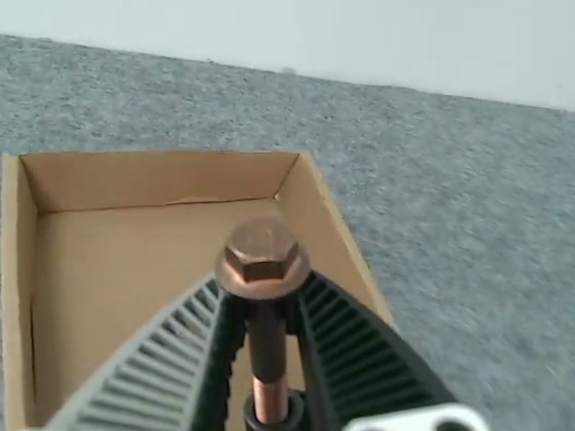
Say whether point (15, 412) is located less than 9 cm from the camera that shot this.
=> no
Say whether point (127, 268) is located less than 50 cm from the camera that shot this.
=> yes
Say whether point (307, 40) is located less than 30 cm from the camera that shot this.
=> no
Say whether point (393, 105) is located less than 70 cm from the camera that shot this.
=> yes
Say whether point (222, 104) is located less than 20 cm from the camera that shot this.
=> no
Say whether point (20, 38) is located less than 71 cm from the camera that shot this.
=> yes
